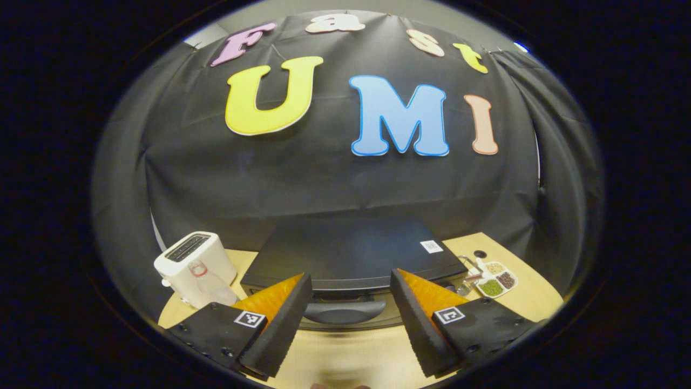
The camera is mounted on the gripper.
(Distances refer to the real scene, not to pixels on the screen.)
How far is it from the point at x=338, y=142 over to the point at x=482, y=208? approximately 68.1 cm
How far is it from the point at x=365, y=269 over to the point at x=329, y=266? approximately 5.6 cm
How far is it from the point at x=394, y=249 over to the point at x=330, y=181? approximately 31.0 cm
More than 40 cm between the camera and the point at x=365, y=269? no
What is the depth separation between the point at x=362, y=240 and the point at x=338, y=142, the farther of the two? approximately 16.0 cm
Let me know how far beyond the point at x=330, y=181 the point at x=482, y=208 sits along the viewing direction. approximately 8.0 cm
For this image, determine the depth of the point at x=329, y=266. approximately 24.5 cm
